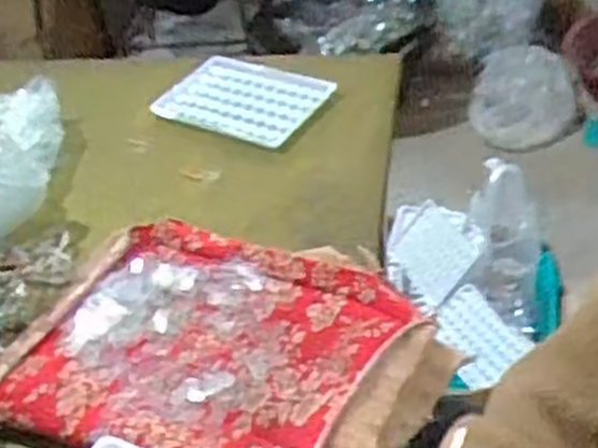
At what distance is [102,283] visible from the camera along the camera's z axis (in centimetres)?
52.2

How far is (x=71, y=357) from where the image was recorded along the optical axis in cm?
48.0

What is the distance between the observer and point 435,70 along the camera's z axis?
1880mm

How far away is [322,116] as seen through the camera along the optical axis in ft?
2.203

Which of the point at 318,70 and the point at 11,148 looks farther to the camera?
the point at 318,70

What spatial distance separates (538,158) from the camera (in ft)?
5.693

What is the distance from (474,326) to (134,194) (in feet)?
1.802

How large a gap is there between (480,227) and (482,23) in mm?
886

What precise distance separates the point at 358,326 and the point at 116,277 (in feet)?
0.505

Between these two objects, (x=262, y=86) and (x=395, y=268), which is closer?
(x=262, y=86)

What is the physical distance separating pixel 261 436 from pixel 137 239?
0.571 ft

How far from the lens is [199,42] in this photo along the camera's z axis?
232.6 cm

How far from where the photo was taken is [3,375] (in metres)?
0.467

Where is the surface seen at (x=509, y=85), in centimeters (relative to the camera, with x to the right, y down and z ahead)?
(46.4, -30.6, 188.1)

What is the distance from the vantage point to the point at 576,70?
1.981 meters

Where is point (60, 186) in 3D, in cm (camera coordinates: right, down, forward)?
(-17.4, -2.7, 62.2)

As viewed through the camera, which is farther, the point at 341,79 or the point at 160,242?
the point at 341,79

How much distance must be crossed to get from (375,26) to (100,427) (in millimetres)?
1616

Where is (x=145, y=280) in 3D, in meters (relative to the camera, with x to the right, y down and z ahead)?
(-0.093, 0.034, 0.518)

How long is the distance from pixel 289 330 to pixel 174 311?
72 mm

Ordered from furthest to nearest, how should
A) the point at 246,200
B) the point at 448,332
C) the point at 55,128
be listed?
the point at 448,332
the point at 55,128
the point at 246,200

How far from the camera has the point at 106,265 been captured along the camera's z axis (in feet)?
1.743

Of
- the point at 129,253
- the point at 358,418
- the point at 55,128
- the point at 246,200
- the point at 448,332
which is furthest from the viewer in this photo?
the point at 448,332
